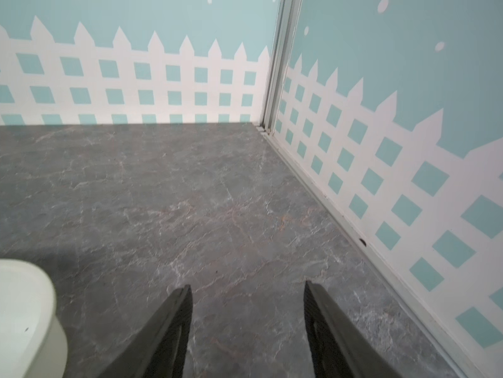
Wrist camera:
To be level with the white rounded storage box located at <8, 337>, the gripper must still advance 1.1 inches.
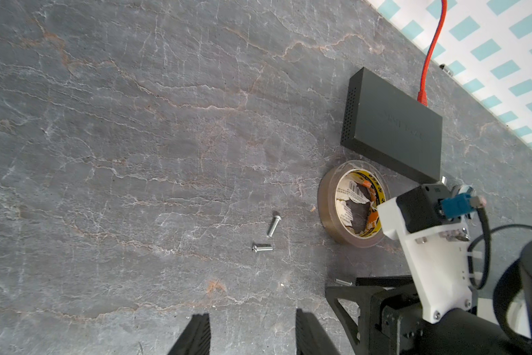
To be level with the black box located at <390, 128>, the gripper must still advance 9.8 inches.
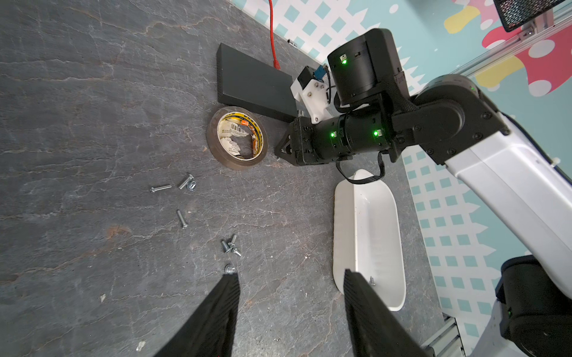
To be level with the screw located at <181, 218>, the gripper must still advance 5.5 inches.
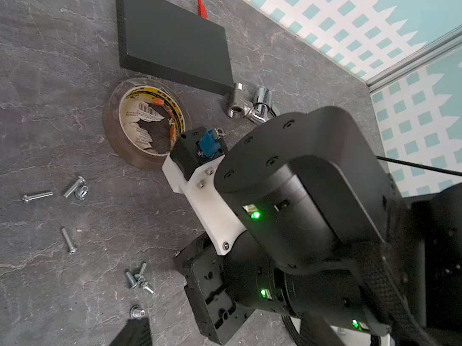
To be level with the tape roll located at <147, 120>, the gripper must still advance 9.8 inches.
